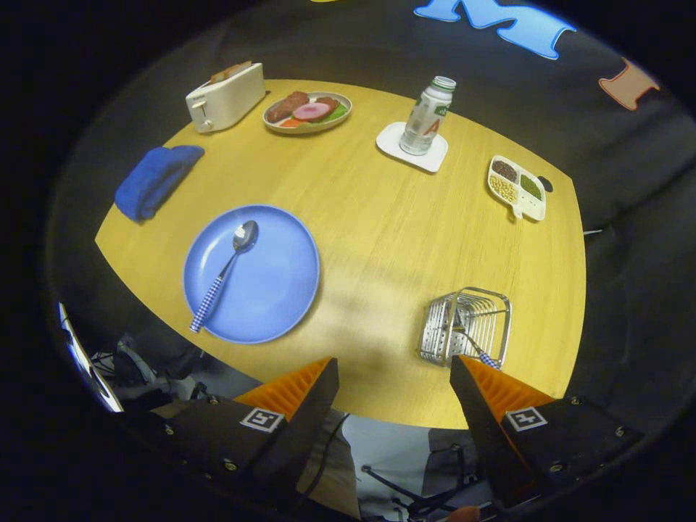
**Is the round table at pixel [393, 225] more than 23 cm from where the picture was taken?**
Yes.

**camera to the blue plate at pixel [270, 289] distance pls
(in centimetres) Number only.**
32.0

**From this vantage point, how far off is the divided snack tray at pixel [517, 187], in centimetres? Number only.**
39.2

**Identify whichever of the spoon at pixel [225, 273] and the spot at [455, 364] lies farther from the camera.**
spoon at pixel [225, 273]

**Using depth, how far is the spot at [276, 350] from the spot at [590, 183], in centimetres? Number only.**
93.8

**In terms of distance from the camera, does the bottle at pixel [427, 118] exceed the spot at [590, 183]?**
No.

